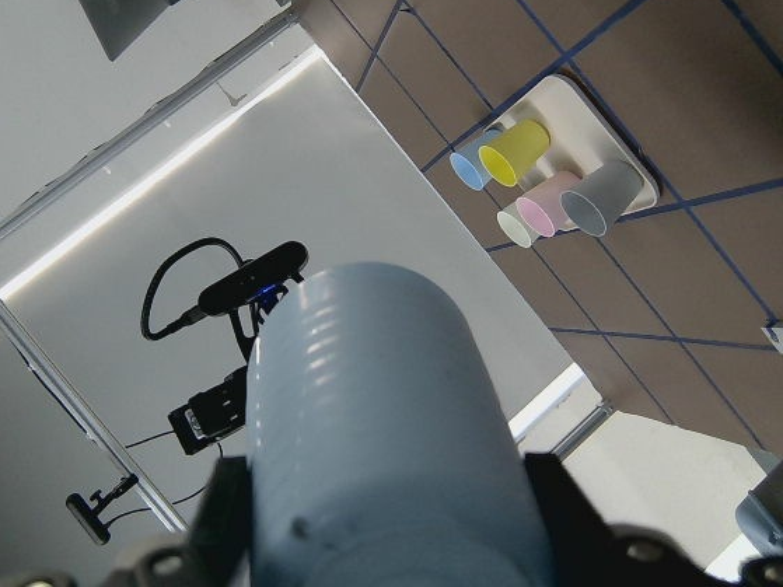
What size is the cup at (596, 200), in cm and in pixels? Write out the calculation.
Physical size ≈ 10.3 cm
Edges: (574, 223), (631, 166)
Apparent size = sqrt((631 - 574)^2 + (223 - 166)^2) = 81 px
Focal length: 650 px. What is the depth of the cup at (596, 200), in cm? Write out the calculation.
Distance = focal length * physical size / apparent size = 650 * 10.3 / 81 = 82.7 cm
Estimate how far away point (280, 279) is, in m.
0.483
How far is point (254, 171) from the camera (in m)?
2.694
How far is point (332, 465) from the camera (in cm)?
11.8
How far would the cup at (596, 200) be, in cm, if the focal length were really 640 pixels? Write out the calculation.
Distance = focal length * physical size / apparent size = 640 * 10.3 / 81 = 81.4 cm
